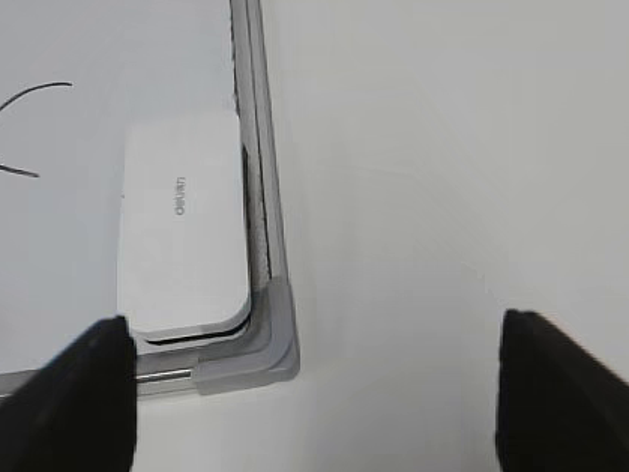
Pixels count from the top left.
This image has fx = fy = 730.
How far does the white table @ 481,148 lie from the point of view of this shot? 404 millimeters.
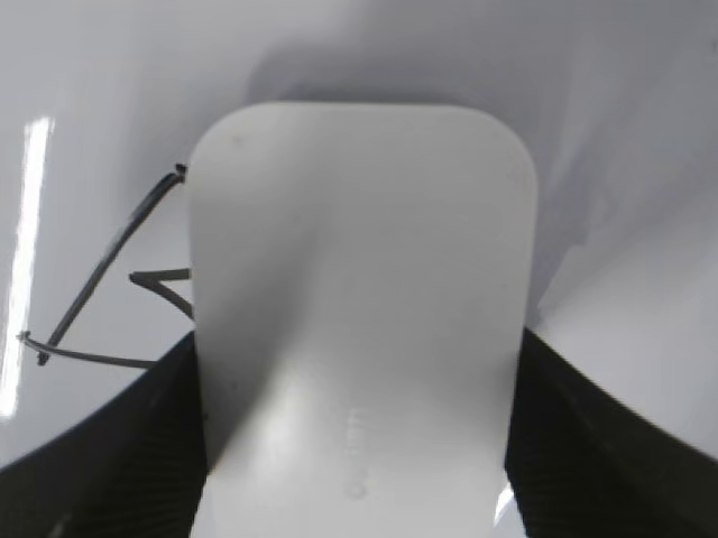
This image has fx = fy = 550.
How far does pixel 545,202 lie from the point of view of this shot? 134 millimeters.
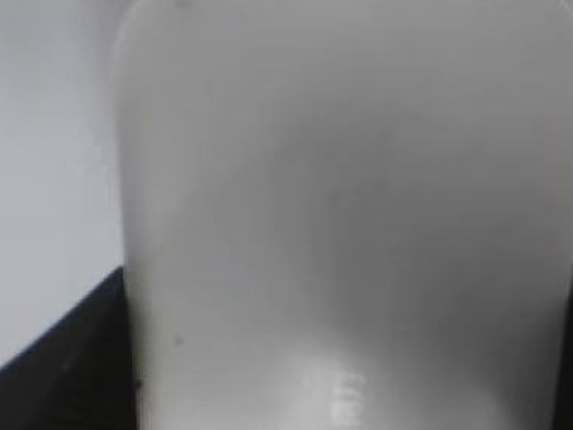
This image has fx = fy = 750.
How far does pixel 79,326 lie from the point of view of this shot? 100 millimeters.
